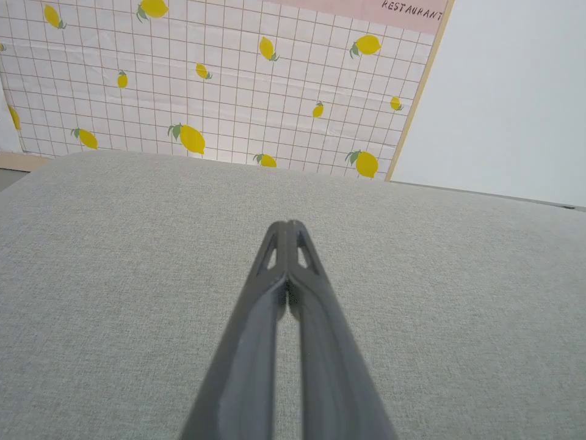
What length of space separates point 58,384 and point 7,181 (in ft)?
3.589

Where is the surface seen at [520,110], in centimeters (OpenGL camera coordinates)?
(85.1, 41.2, -112.5)

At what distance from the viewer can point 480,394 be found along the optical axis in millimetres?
218

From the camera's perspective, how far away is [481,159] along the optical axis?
4.036 feet

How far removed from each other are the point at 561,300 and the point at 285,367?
0.303 m

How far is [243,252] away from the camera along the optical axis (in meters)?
0.285

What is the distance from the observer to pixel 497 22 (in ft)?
3.116

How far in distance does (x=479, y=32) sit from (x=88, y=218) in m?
1.223

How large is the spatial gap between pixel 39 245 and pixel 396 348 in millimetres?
318

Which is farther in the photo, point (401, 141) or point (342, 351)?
point (401, 141)

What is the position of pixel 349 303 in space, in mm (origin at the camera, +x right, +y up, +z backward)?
(48, -70, -259)

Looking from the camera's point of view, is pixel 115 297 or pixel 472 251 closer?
pixel 115 297

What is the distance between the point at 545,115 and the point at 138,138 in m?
1.484

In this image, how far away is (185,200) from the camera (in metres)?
0.346

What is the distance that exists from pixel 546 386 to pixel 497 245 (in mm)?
186

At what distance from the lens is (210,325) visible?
0.218 meters

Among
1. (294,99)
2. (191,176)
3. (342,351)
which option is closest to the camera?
(342,351)

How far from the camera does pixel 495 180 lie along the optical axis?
1.293m

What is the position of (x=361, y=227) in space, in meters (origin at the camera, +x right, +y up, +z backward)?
(0.080, -0.008, -0.358)

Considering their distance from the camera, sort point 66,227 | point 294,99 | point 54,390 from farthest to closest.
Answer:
point 294,99
point 66,227
point 54,390

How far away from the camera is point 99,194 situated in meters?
0.332

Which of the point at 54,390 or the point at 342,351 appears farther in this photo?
the point at 54,390

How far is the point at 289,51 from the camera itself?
81.6 cm
